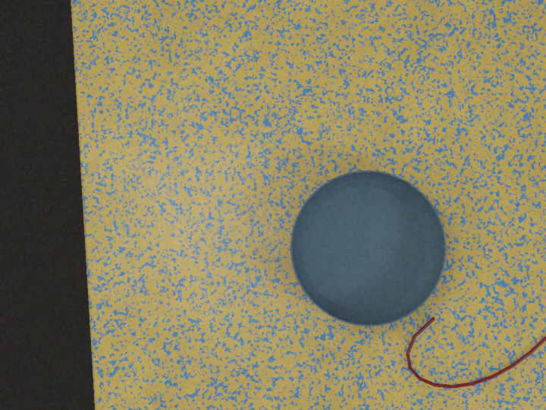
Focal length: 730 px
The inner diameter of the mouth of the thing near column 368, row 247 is 0.137 m.
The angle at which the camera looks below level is 85 degrees.
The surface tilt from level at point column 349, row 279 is 0 degrees.
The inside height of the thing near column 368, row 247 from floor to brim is 0.031 m.
